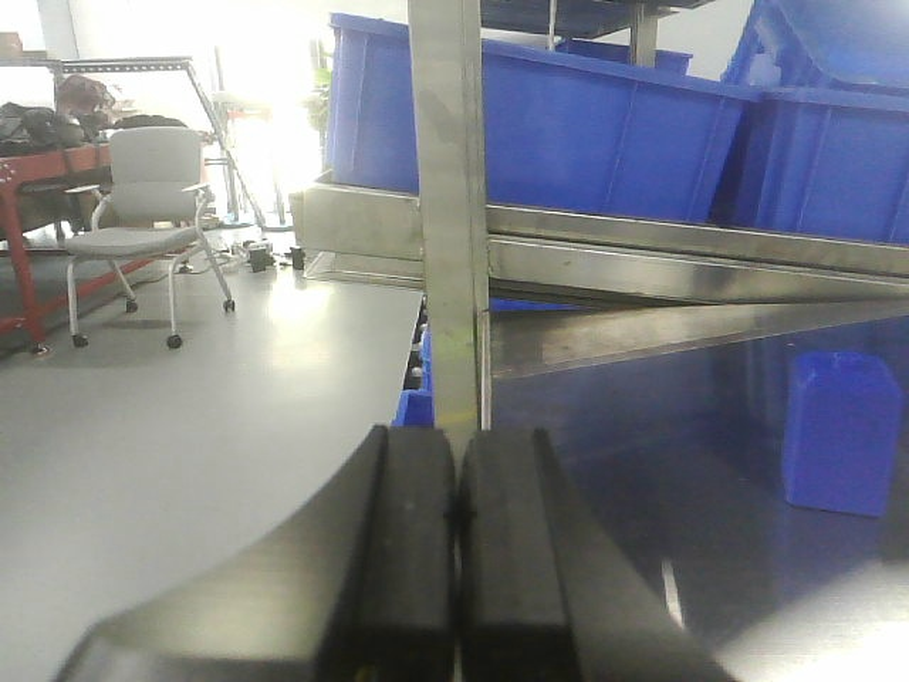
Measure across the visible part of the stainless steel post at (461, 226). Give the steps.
True size ≈ 6.0 cm
Endpoints: (422, 228), (484, 226)
Size in the image = √((484 - 422)² + (228 - 226)²) = 62 px
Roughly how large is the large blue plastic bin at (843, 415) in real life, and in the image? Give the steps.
True size ≈ 8.1 cm
Endpoints: (833, 510), (850, 353)
Size in the image = √((850 - 833)² + (510 - 353)²) = 158 px
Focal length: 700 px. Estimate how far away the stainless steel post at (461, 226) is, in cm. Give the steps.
Depth = focal length · true size / size in the image = 700 · 6.0 / 62 = 67.7 cm
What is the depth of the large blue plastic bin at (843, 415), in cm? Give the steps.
Depth = focal length · true size / size in the image = 700 · 8.1 / 158 = 35.9 cm
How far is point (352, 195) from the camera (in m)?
0.719
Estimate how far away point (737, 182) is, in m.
0.826
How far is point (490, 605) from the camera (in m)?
0.074
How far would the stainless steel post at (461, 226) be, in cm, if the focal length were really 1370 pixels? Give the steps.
Depth = focal length · true size / size in the image = 1370 · 6.0 / 62 = 132.6 cm
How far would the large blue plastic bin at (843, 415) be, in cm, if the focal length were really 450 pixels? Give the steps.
Depth = focal length · true size / size in the image = 450 · 8.1 / 158 = 23.1 cm
